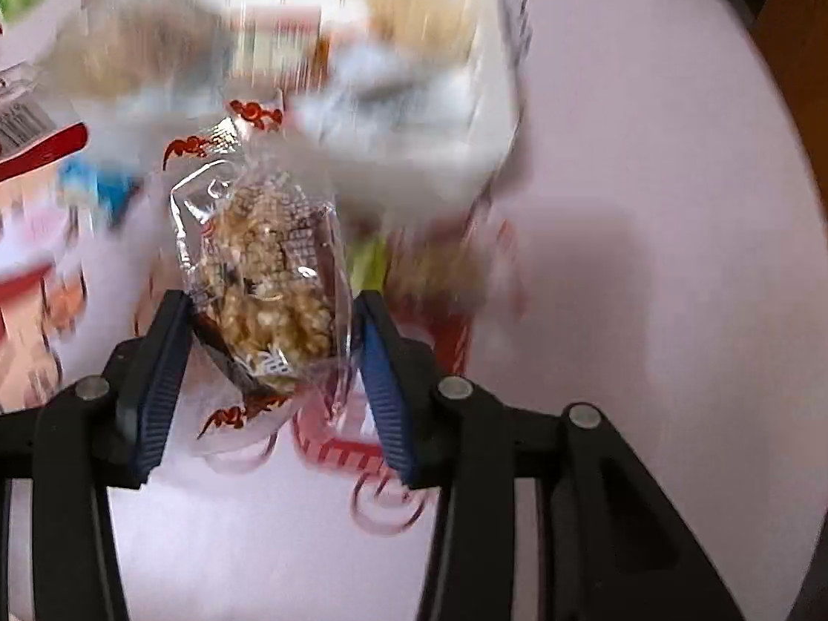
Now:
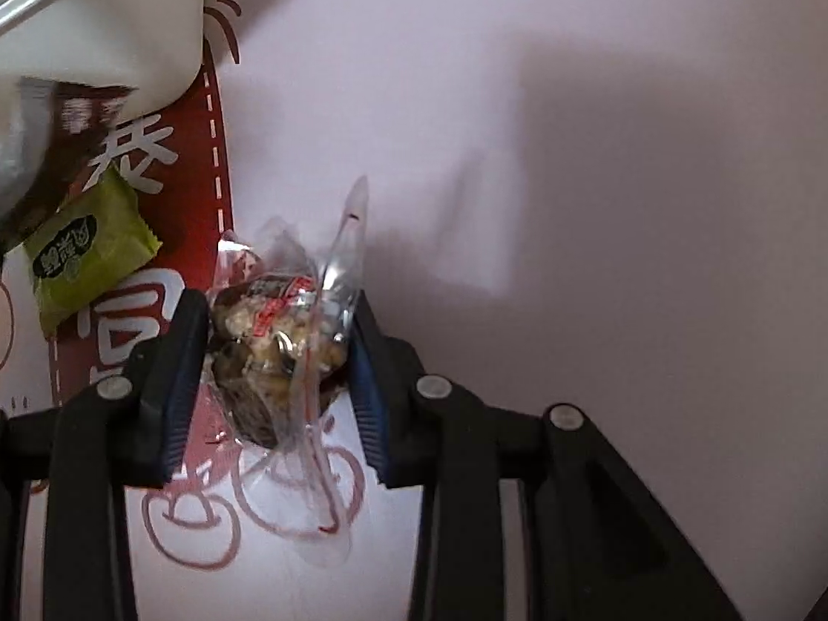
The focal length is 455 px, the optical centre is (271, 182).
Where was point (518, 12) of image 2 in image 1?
[634, 254]
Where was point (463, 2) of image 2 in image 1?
[611, 236]
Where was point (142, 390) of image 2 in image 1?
on the gripper
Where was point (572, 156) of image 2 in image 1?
[632, 343]
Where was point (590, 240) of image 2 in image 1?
[627, 385]
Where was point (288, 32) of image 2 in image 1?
[517, 208]
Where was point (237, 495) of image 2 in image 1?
hidden
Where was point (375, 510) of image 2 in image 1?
hidden
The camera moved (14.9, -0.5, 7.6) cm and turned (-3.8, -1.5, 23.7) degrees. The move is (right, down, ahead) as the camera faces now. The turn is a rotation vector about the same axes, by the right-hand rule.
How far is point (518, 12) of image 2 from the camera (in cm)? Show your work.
In image 1: (634, 254)
Lens distortion: too large to triangulate
Depth ≈ 14.6 cm
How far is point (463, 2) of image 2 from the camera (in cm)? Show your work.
In image 1: (611, 236)
Lens distortion: too large to triangulate
Depth ≈ 15.7 cm
